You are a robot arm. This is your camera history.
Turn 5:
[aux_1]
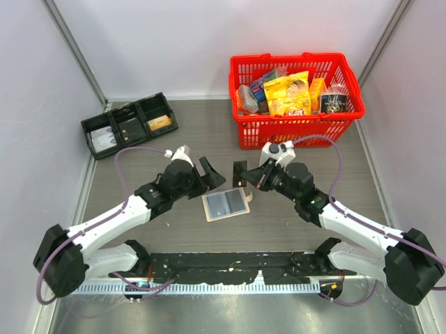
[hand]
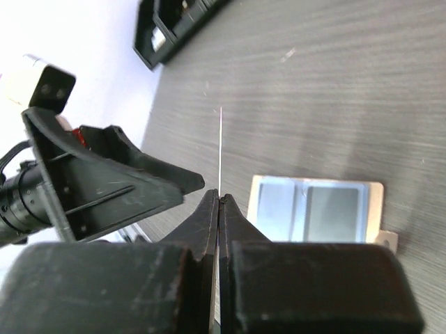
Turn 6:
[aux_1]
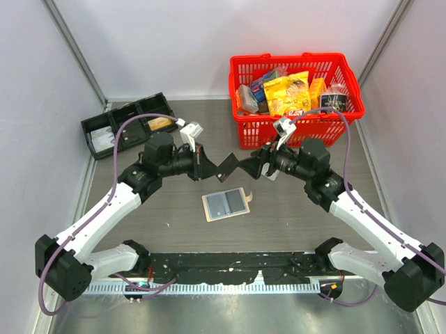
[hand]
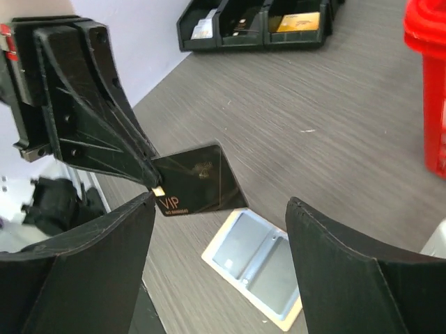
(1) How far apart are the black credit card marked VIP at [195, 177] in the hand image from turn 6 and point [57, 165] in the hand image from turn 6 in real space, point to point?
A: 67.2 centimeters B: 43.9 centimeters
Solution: A
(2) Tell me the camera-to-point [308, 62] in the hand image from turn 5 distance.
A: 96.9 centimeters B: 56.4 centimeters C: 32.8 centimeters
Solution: C
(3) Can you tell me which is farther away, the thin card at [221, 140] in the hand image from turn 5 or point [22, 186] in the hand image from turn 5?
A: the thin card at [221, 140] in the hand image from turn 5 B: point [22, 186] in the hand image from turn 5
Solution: A
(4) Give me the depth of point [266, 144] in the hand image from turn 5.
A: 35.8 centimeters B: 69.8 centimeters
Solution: A
